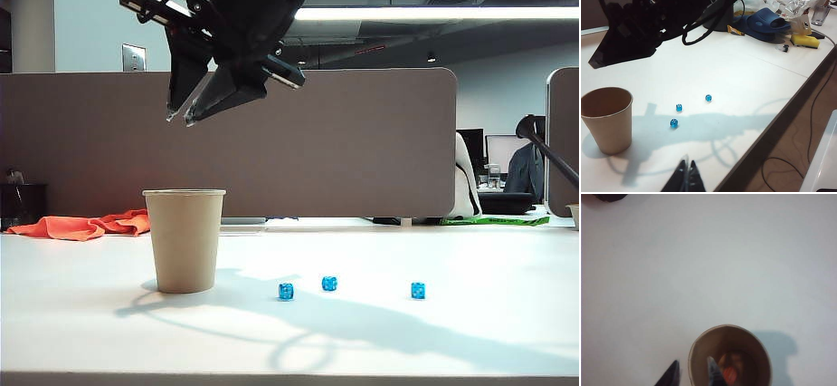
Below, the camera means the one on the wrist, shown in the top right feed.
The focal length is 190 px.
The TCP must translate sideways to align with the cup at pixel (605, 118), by 12.7 centimeters to the left.
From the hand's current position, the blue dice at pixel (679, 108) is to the left.
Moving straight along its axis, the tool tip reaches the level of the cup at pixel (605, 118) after 14.2 centimeters.
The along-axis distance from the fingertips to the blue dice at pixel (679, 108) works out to 28.3 centimeters.
